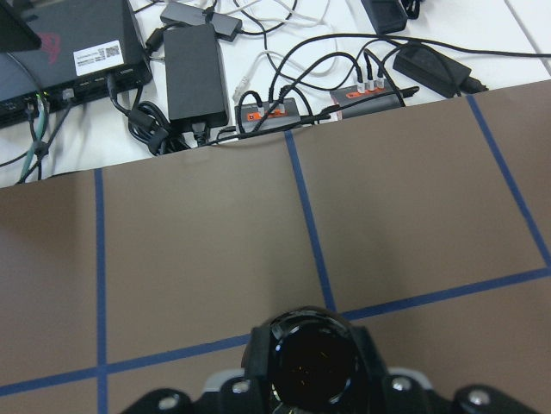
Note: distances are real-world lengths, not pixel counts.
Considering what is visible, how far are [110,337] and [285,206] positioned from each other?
233 mm

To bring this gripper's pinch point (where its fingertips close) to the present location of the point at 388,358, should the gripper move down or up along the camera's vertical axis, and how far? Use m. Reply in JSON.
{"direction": "down", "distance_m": 0.093}

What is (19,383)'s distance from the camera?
0.398 m

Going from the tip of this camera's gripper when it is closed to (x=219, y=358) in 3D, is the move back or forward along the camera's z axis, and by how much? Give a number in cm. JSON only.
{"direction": "forward", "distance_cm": 24.2}

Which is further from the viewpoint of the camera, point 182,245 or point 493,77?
point 493,77

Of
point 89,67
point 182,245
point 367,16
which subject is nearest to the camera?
point 182,245

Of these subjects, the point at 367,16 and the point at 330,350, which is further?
the point at 367,16

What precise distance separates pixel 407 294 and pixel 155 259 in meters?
0.278

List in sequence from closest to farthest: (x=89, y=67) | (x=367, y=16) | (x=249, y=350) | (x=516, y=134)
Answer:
(x=249, y=350) < (x=516, y=134) < (x=89, y=67) < (x=367, y=16)

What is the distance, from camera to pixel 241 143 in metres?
0.500

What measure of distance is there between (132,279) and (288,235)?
179 millimetres

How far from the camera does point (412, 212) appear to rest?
45.7cm

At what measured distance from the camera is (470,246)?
440 mm

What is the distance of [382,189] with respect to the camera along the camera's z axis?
470 millimetres

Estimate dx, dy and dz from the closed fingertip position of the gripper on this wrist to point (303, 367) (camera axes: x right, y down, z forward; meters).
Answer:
(-0.003, 0.002, -0.012)

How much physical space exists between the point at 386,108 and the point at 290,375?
485mm

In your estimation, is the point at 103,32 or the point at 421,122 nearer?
the point at 421,122

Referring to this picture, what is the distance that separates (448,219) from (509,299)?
4.04 inches

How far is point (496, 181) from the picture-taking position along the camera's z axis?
47.0cm

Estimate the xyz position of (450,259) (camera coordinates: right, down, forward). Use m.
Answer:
(0.187, 0.058, 0.435)

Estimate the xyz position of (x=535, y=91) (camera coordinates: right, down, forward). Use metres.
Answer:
(0.334, -0.149, 0.518)

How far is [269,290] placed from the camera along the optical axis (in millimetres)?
428

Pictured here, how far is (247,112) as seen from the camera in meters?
0.569

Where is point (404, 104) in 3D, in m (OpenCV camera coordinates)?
(0.178, -0.144, 0.567)

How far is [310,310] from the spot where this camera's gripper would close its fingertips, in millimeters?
21

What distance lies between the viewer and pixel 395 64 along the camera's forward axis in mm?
620

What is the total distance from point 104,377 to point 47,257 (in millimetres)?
152
